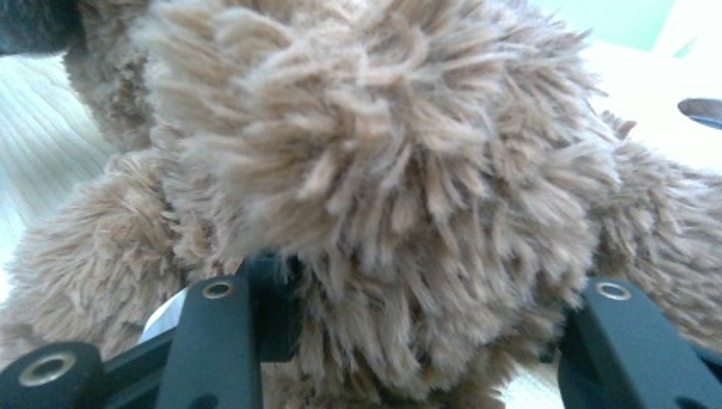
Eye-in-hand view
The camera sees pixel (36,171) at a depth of 8.9 in.
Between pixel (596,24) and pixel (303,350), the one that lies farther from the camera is pixel (596,24).
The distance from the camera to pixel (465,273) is 2.6 in.
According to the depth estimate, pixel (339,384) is 2.8 in from the camera.
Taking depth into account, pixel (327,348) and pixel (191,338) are 1.0 in apart.
